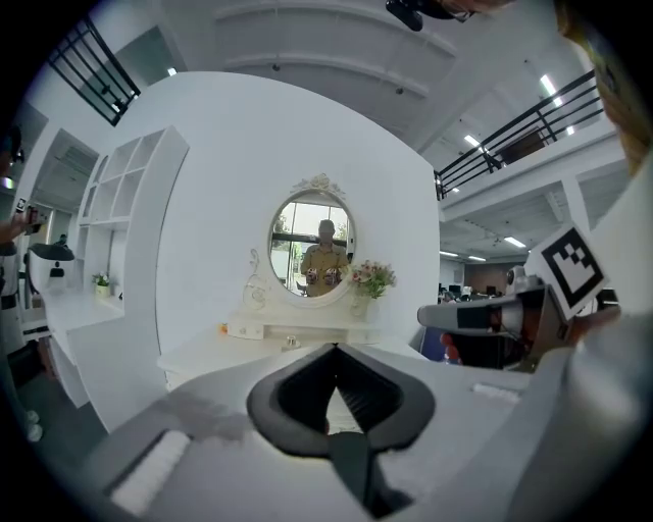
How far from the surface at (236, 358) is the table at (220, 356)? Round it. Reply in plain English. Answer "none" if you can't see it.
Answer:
Just about 0.06m.
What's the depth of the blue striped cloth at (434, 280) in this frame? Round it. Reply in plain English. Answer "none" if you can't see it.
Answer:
none
